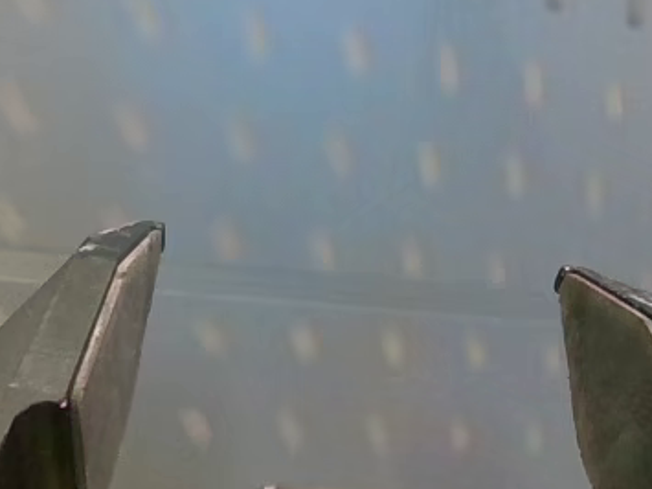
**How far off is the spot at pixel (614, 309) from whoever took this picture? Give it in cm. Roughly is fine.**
11cm

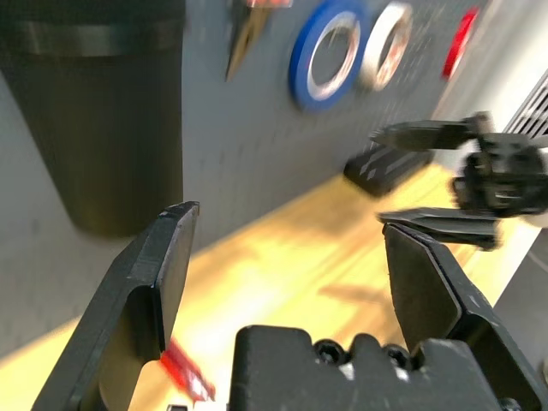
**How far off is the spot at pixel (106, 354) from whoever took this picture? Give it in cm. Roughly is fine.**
6cm

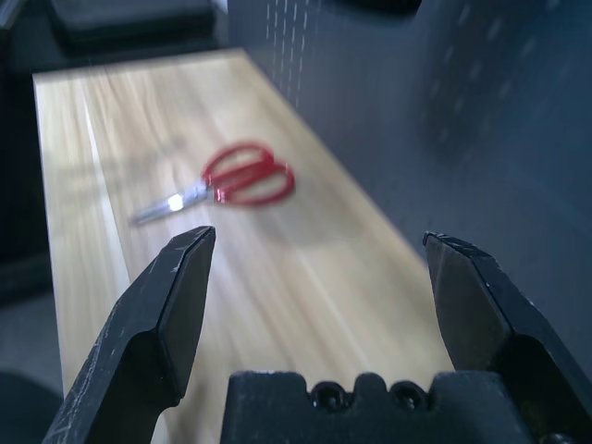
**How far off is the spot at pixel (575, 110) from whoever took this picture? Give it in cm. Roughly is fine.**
19cm

